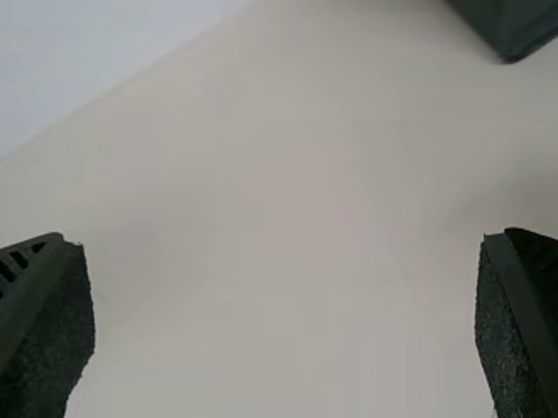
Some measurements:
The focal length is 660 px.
Comparing how far the point at (68, 357) and the point at (203, 110) are from the camera, the nearer is the point at (68, 357).
The point at (474, 275) lies at roughly 0.34 m from the camera.
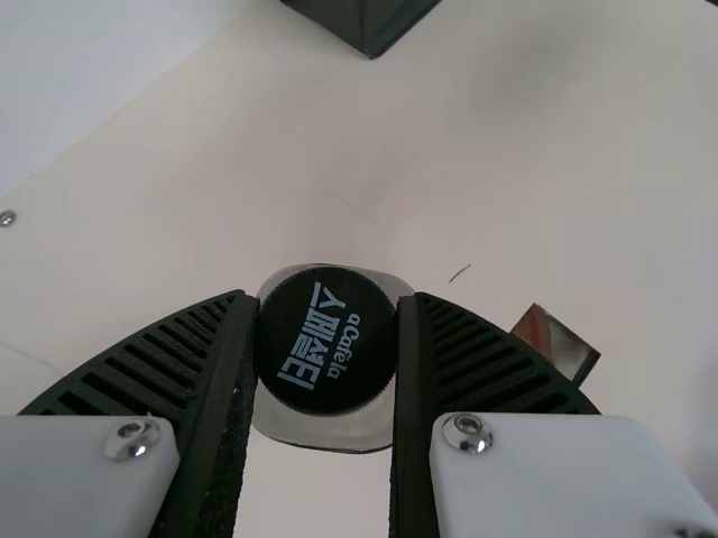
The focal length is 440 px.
Comparing how far the point at (227, 334) and the point at (543, 87) are from the camera, the nearer is the point at (227, 334).
The point at (311, 330) lies at roughly 0.11 m from the camera.
